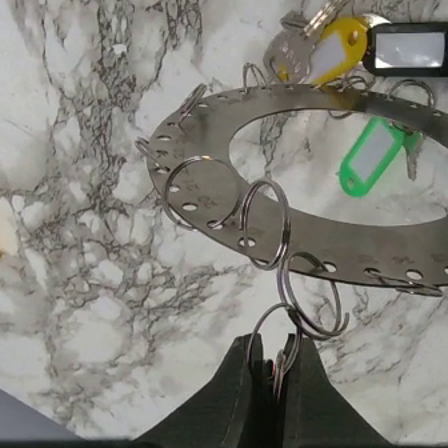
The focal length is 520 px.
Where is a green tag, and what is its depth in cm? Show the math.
Pixel: (380, 143)
Edge pixels: (353, 146), (384, 169)
Size in pixels = √((384 − 353)² + (169 − 146)²) = 39 px
Physical size ≈ 2.0 cm
Distance from the camera = focal length × physical size ÷ size in pixels = 520 × 2.0 ÷ 39 = 26.7 cm
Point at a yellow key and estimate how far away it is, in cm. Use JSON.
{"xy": [342, 47], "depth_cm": 23.5}
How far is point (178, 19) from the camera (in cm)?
25.6
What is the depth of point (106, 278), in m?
0.400
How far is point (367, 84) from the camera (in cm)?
24.4
